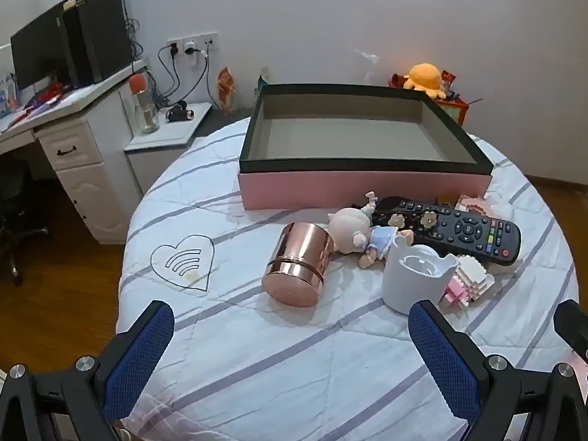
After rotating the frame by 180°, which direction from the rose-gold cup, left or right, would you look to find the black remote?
Left
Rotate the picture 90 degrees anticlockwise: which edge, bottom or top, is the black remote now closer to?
Top
